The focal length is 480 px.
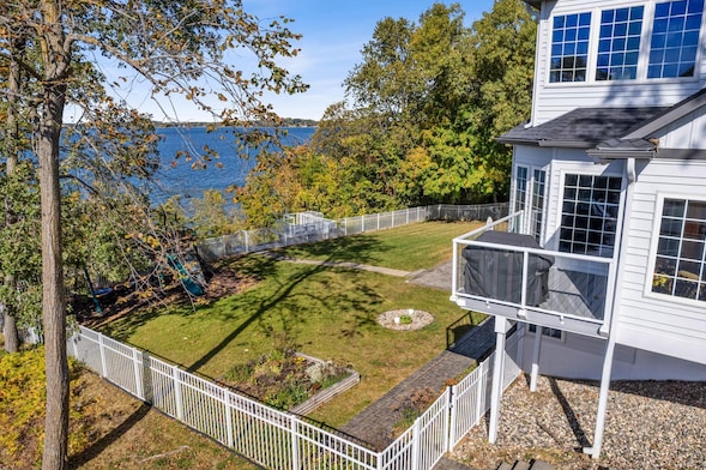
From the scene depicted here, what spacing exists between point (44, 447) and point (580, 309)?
10.1 m

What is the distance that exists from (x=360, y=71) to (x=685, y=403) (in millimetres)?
33907

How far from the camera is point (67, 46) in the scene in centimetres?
748

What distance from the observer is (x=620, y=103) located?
10.3 m

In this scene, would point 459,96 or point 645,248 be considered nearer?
point 645,248

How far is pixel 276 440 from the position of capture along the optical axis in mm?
9204

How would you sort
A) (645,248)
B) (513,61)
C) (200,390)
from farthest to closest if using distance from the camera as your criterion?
(513,61), (200,390), (645,248)

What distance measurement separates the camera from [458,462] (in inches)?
353

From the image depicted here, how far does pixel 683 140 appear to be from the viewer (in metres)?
7.62

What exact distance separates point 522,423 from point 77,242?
12.2 meters

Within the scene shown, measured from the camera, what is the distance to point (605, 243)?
388 inches

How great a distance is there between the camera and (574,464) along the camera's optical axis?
885cm

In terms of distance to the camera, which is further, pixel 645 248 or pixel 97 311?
pixel 97 311

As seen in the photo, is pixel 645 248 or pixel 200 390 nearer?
pixel 645 248

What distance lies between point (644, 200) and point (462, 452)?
5596mm

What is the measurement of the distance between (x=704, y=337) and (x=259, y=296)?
14.6 m

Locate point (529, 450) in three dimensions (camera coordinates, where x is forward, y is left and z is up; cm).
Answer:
(933, -338, -413)

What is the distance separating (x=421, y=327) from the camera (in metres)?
15.5

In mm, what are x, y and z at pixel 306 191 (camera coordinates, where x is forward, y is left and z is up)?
(37374, 3654, 3417)

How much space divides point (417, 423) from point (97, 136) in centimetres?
702

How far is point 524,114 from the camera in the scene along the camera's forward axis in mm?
29347

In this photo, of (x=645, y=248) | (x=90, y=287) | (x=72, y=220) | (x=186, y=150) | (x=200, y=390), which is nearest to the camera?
(x=186, y=150)

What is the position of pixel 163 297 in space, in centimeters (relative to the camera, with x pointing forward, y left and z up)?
(1920, 763, -253)
